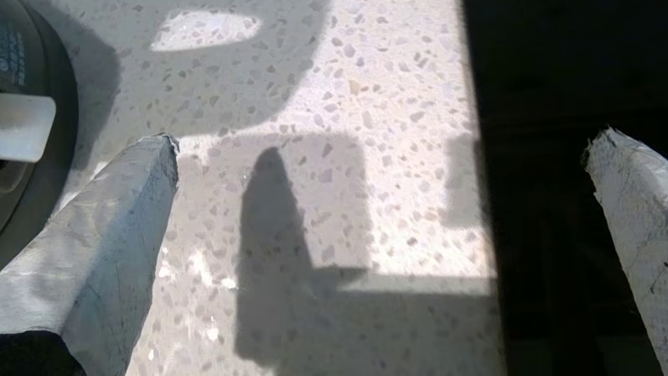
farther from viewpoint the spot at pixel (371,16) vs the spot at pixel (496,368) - the spot at pixel (371,16)
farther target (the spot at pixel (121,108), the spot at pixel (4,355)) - the spot at pixel (121,108)
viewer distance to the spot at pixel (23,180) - 161 millimeters
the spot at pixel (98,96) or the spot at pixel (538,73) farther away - the spot at pixel (98,96)
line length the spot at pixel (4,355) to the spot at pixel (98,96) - 141 millimeters
